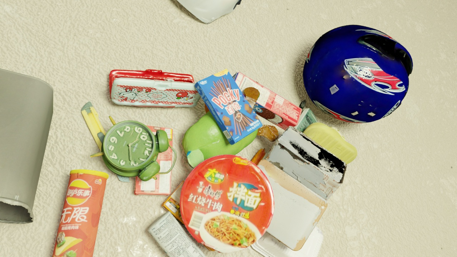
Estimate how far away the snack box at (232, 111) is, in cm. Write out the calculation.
Edges: (210, 75), (247, 135)
Physical size ≈ 15.7 cm
Size in pixels = √((247 - 210)² + (135 - 75)²) = 70 px
Focal length ≈ 330 px
Distance from the camera = focal length × physical size / size in pixels = 330 × 15.7 / 70 = 74.0 cm
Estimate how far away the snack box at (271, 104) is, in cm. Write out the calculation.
Edges: (232, 77), (299, 116)
Physical size ≈ 20.7 cm
Size in pixels = √((299 - 232)² + (116 - 77)²) = 78 px
Distance from the camera = focal length × physical size / size in pixels = 330 × 20.7 / 78 = 87.6 cm
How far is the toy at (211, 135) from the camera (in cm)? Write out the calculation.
Edges: (186, 159), (275, 127)
Physical size ≈ 22.6 cm
Size in pixels = √((275 - 186)² + (159 - 127)²) = 95 px
Distance from the camera = focal length × physical size / size in pixels = 330 × 22.6 / 95 = 78.5 cm
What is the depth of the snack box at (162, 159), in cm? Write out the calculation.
Edges: (158, 126), (152, 195)
Physical size ≈ 15.2 cm
Size in pixels = √((158 - 152)² + (195 - 126)²) = 69 px
Distance from the camera = focal length × physical size / size in pixels = 330 × 15.2 / 69 = 72.7 cm
